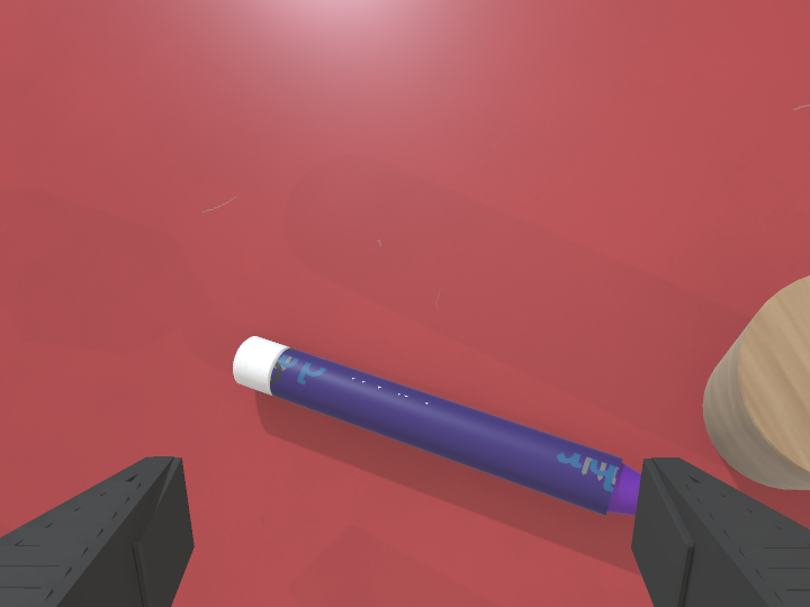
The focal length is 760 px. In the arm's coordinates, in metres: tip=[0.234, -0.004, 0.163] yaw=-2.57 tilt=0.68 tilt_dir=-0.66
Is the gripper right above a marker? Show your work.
Marker: pixel (441, 427)
Going straight down, the gripper lands at: (493, 497)
Gap right in the picture ≈ -0.011 m
Gap up in the picture ≈ 0.016 m
Picture right, in the arm's axes = (cos(yaw), sin(yaw)) = (cos(-2.57), sin(-2.57)) = (-0.841, -0.541)
Picture up, in the arm's axes = (-sin(yaw), cos(yaw)) = (0.541, -0.841)
Move = gap right × picture right + gap up × picture up = -0.011 × (-0.841, -0.541) + 0.016 × (0.541, -0.841) = (0.018, -0.008) m
Target = tip + move = (0.234, -0.004) + (0.018, -0.008) = (0.252, -0.012) m
Length of the move = √(0.018² + (-0.008)²) = 0.01970 m
Lined up (within 0.02 m)? 0.01970 < 0.02, so yes
